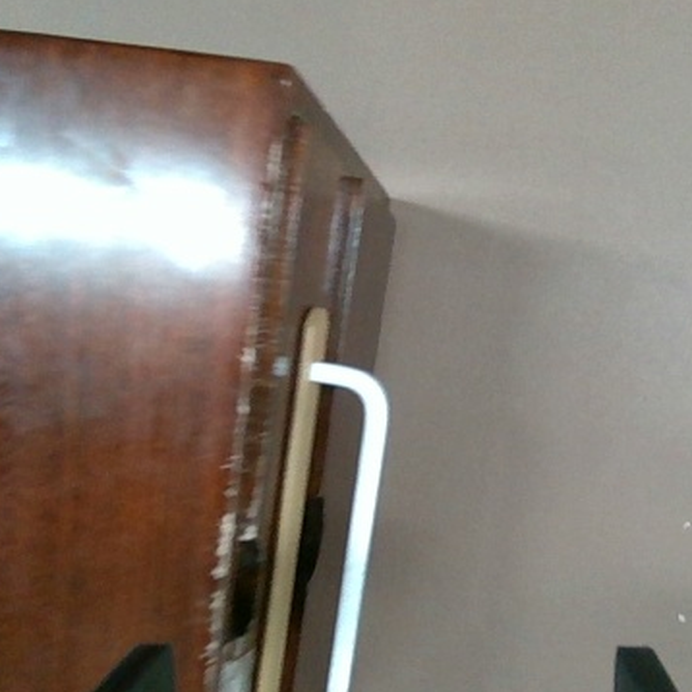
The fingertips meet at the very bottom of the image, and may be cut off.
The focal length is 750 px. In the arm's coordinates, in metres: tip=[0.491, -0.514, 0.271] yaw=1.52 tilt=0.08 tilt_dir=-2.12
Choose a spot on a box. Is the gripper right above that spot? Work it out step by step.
Box: pixel (29, 414)
Spot straight below the gripper: (460, 485)
Gap right in the image ≈ -0.125 m
Gap up in the image ≈ 0.058 m
Image right, in the arm's axes = (cos(yaw), sin(yaw)) = (cos(1.52), sin(1.52)) = (0.051, 0.999)
Image up, in the arm's axes = (-sin(yaw), cos(yaw)) = (-0.999, 0.051)
Move = gap right × image right + gap up × image up = -0.125 × (0.051, 0.999) + 0.058 × (-0.999, 0.051) = (-0.064, -0.122) m
Target = tip + move = (0.491, -0.514) + (-0.064, -0.122) = (0.427, -0.636) m
Length of the move = √((-0.064)² + (-0.122)²) = 0.138 m
Lined up (within 0.02 m)? 0.138 ≥ 0.02, so no
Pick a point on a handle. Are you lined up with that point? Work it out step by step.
Handle: pixel (358, 549)
Spot straight below the gripper: (460, 485)
Gap right in the image ≈ -0.031 m
Gap up in the image ≈ 0.000 m
Image right, in the arm's axes = (cos(yaw), sin(yaw)) = (cos(1.52), sin(1.52)) = (0.051, 0.999)
Image up, in the arm's axes = (-sin(yaw), cos(yaw)) = (-0.999, 0.051)
Move = gap right × image right + gap up × image up = -0.031 × (0.051, 0.999) + 0.000 × (-0.999, 0.051) = (-0.002, -0.031) m
Target = tip + move = (0.491, -0.514) + (-0.002, -0.031) = (0.489, -0.545) m
Length of the move = √((-0.002)² + (-0.031)²) = 0.031 m
Lined up (within 0.02 m)? 0.031 ≥ 0.02, so no
